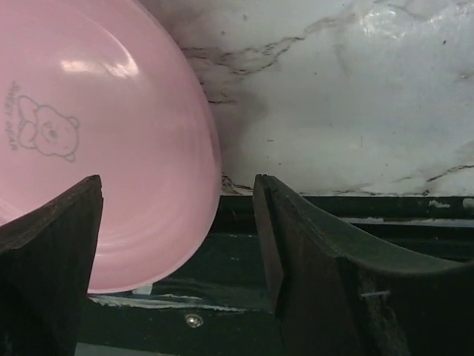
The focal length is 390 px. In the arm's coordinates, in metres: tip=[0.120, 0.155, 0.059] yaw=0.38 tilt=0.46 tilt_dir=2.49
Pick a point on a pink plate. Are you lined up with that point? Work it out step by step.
Pink plate: pixel (29, 80)
Where the gripper would land: (205, 137)
Gap right in the picture ≈ -0.095 m
Gap up in the picture ≈ 0.021 m
Picture right, in the arm's axes = (cos(yaw), sin(yaw)) = (cos(0.38), sin(0.38)) = (0.929, 0.371)
Picture up, in the arm's axes = (-sin(yaw), cos(yaw)) = (-0.371, 0.929)
Move = gap right × picture right + gap up × picture up = -0.095 × (0.929, 0.371) + 0.021 × (-0.371, 0.929) = (-0.096, -0.016) m
Target = tip + move = (0.120, 0.155) + (-0.096, -0.016) = (0.024, 0.139) m
Length of the move = √((-0.096)² + (-0.016)²) = 0.097 m
Lined up (within 0.02 m)? 0.097 ≥ 0.02, so no
